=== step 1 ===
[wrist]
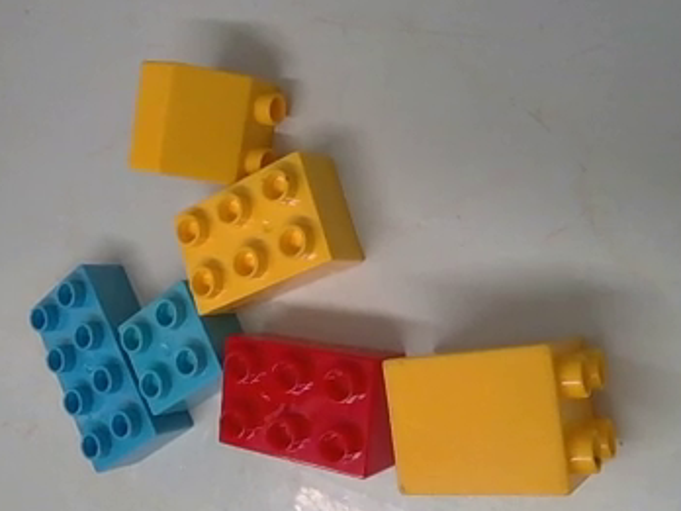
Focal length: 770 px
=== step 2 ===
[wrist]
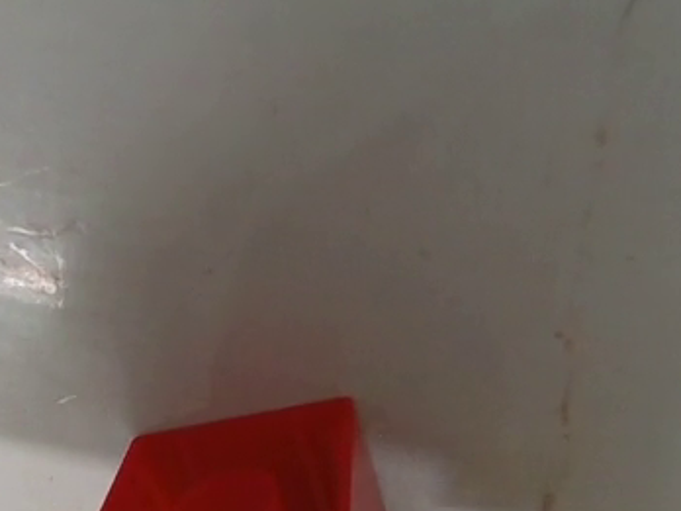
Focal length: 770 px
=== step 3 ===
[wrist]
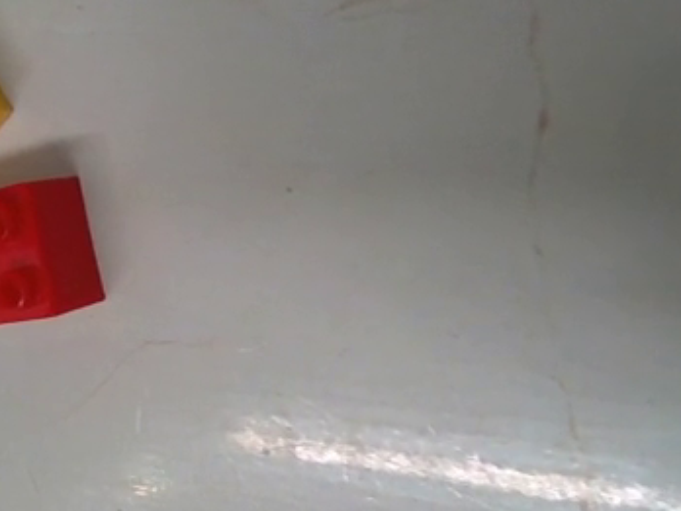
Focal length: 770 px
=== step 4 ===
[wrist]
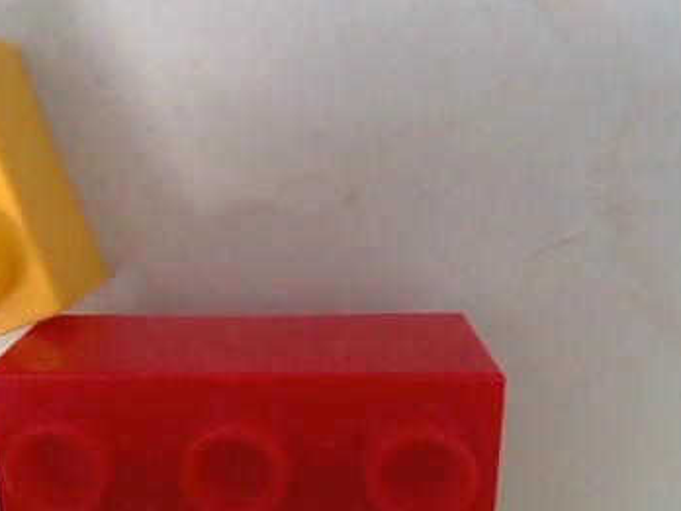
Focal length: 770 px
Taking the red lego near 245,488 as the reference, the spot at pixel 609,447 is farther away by 0.03 m.
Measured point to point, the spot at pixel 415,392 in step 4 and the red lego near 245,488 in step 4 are 0.02 m apart.
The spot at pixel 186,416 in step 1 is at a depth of 0.25 m.
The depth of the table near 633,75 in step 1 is 0.19 m.
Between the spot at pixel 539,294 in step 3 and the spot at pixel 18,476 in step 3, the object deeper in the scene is the spot at pixel 18,476 in step 3.
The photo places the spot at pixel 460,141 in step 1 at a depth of 0.21 m.
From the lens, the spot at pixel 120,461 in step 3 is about 0.19 m away.
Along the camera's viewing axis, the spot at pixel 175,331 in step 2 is 0.10 m out.
